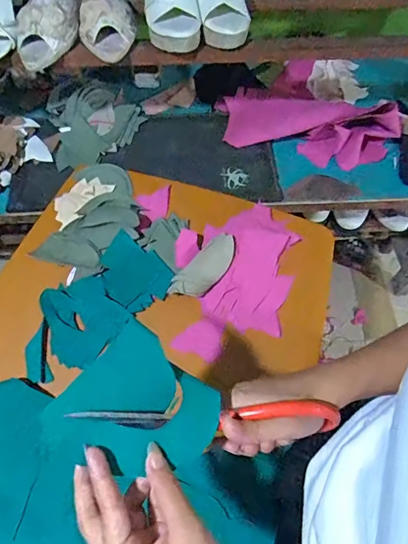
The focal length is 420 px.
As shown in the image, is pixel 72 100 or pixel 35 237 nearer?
pixel 35 237

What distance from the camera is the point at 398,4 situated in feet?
2.672

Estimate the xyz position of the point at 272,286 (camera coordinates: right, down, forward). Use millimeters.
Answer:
(104, 21, 650)

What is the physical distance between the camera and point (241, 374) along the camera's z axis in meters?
0.597

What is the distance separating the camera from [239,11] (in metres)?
0.672

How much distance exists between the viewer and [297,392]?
35.4cm

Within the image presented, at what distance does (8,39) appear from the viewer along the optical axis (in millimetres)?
663

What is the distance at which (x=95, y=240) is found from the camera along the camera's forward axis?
26.00 inches

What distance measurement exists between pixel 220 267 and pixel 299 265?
0.127 metres

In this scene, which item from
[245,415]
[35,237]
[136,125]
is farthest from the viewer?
[136,125]

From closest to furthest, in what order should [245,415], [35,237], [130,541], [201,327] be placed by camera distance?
[130,541] → [245,415] → [201,327] → [35,237]

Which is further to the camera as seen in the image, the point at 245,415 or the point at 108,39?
the point at 108,39

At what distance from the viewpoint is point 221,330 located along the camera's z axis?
0.613 metres

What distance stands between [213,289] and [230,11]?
45.4 cm

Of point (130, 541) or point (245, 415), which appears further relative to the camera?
point (245, 415)

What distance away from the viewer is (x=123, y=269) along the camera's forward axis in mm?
650

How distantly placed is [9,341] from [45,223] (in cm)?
21.4

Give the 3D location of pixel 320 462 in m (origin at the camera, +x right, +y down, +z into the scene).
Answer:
(0.095, 0.155, 0.362)

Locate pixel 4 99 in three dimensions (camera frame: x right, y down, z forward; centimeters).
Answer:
(-49.4, -42.9, 102.1)

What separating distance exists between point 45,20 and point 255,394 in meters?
0.644

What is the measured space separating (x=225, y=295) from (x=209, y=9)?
46.6cm

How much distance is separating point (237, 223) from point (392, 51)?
1.299ft

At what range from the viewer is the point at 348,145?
0.919 metres
